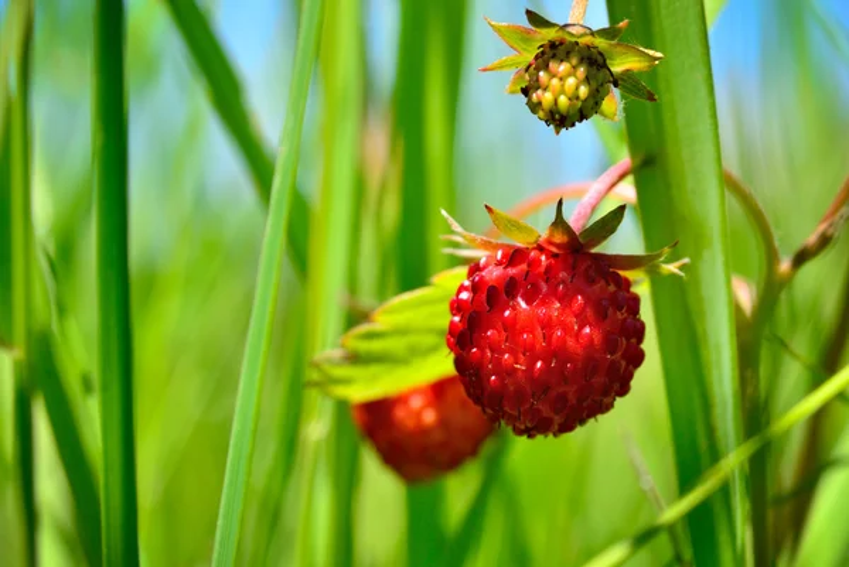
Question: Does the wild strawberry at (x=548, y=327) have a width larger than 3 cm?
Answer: No

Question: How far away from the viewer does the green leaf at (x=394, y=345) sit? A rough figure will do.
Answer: 12 cm

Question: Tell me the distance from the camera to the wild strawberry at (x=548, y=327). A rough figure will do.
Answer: 10 cm

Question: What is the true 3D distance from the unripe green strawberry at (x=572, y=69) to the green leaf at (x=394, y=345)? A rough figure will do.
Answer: 3 cm

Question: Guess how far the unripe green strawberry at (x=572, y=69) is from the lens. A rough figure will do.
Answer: 9 cm

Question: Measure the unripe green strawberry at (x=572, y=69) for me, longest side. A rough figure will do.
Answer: 1 cm

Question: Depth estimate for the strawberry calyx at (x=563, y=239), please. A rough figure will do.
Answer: 10 cm

